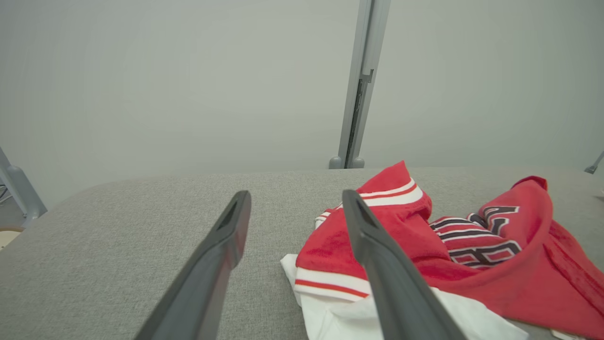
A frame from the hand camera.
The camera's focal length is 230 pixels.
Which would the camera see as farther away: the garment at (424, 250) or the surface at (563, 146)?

surface at (563, 146)

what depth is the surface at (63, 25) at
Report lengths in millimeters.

479

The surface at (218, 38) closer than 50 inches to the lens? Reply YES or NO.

YES

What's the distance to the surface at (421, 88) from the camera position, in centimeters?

66.6

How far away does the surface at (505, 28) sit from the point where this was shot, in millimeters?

598

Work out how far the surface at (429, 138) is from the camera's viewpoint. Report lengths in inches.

29.8

